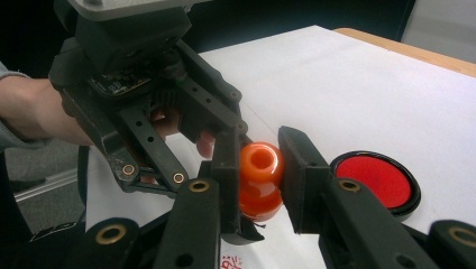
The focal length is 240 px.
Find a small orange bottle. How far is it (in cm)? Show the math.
Location: (262, 170)
Edge pixels: (262, 142), (262, 221)
Apparent size = 221 - 142 = 79 px
Real size: about 3.1 cm
Depth = focal length * real size / apparent size = 240 * 3.1 / 79 = 9.4 cm
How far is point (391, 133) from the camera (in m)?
0.260
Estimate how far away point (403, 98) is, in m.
0.310
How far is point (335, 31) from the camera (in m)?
0.519
